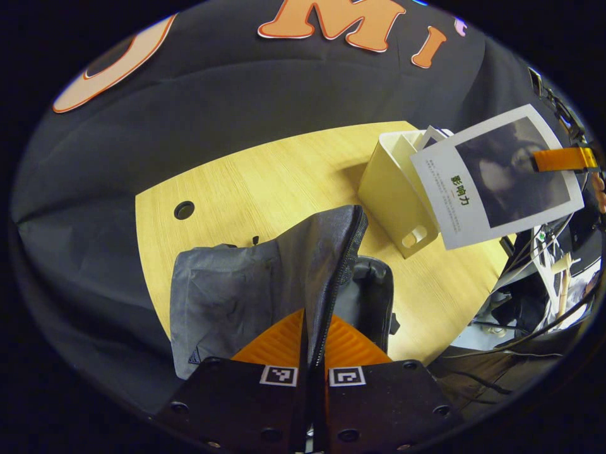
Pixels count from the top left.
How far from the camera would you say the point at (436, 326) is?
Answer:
0.349 metres
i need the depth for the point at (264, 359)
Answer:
0.076 metres
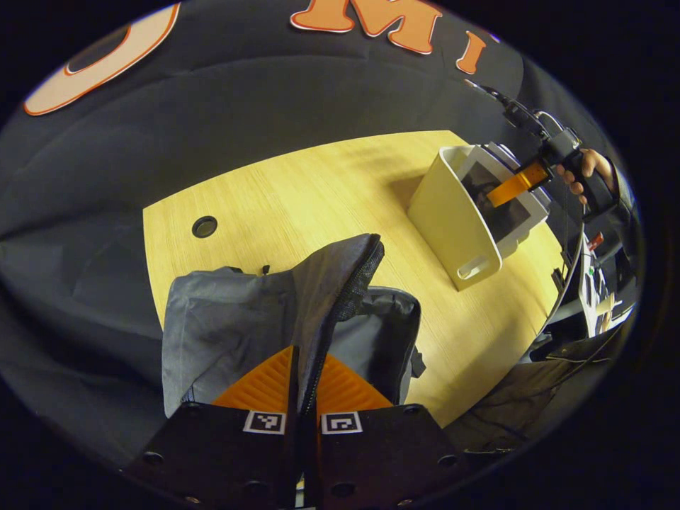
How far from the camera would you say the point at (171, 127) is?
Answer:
0.262 metres
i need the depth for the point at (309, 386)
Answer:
0.089 metres
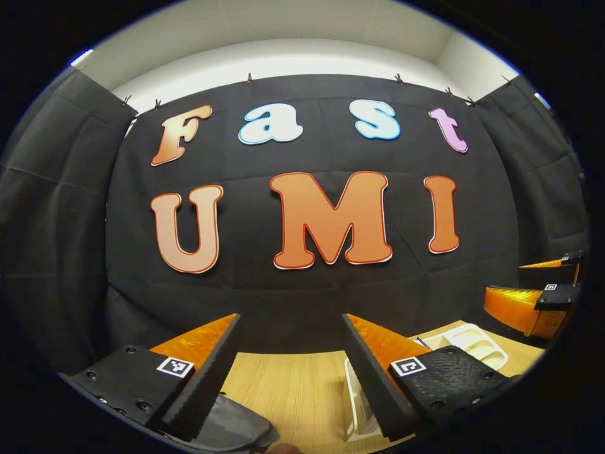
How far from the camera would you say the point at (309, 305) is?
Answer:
0.625 metres
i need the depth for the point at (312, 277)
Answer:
0.613 metres
